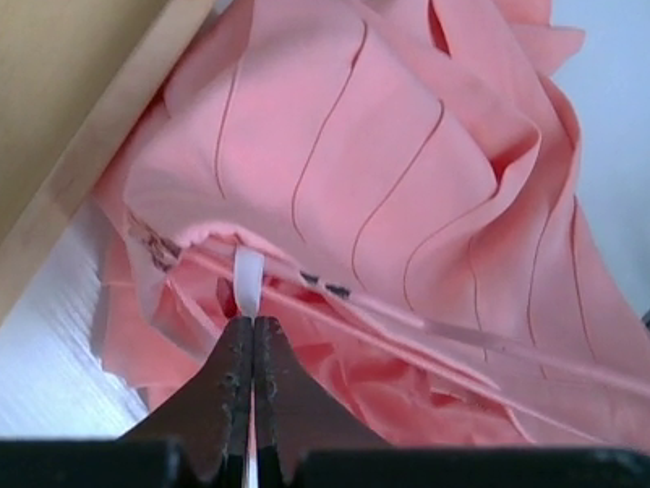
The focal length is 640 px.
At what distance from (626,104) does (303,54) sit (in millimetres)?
312

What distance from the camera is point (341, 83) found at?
0.919 ft

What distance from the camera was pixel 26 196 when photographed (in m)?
0.288

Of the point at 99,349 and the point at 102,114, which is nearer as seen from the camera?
the point at 102,114

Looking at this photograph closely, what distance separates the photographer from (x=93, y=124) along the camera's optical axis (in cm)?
25.7

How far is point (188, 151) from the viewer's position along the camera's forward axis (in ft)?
0.792

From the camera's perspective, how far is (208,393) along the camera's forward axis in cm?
9.4

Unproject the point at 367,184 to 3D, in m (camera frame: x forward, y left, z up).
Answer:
(0.293, -0.018, 0.027)

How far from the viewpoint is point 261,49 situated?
26.4 cm

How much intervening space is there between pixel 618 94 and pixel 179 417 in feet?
1.554

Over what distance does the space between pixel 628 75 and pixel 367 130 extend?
0.284 m

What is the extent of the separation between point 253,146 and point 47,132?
0.108 m

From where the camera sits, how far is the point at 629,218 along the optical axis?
49.4 cm

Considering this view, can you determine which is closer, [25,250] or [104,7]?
[25,250]

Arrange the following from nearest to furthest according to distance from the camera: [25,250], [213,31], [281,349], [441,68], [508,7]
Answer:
[281,349]
[25,250]
[213,31]
[441,68]
[508,7]

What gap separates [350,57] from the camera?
282mm

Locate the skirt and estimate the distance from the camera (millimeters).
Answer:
(384, 169), 298 millimeters

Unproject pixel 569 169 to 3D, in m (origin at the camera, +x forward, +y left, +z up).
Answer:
(0.358, -0.132, 0.040)
